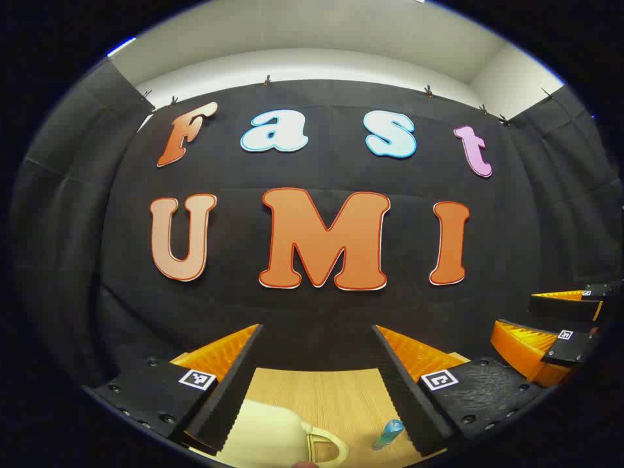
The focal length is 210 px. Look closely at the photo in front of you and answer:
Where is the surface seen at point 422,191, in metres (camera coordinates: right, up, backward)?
(0.377, 0.168, -0.631)

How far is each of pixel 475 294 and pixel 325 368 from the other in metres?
0.661

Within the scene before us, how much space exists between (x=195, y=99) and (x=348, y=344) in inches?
51.79

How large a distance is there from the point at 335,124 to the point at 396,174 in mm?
293

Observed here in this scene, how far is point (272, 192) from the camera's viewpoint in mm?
618

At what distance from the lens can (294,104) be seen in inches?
25.56

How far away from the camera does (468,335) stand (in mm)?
585

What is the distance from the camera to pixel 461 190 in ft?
2.056

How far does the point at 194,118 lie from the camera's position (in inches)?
25.80

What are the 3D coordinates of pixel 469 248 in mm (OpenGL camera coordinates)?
(587, -59, -613)

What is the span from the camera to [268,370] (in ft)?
2.143

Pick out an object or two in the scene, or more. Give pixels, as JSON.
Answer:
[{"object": "handle", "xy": [328, 448]}, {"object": "cream suitcase", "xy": [267, 436]}, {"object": "blue skin care bottle", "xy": [388, 434]}, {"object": "wooden table", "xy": [325, 397]}]

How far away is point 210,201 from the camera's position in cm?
62.2

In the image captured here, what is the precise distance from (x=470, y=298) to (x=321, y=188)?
2.402 ft

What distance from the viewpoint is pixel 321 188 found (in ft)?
2.055
